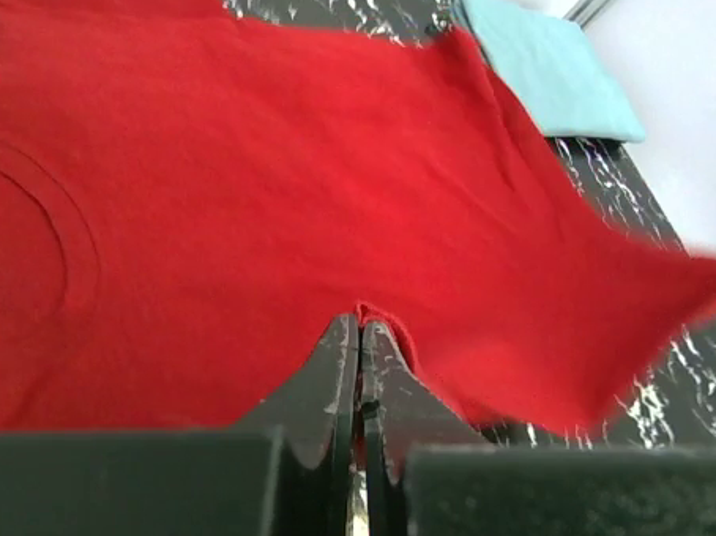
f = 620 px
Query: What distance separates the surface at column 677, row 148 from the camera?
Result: Roughly 0.883 m from the viewpoint.
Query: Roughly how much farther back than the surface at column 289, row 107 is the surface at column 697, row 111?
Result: About 0.298 m further away.
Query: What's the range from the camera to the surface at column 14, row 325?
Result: 0.354 m.
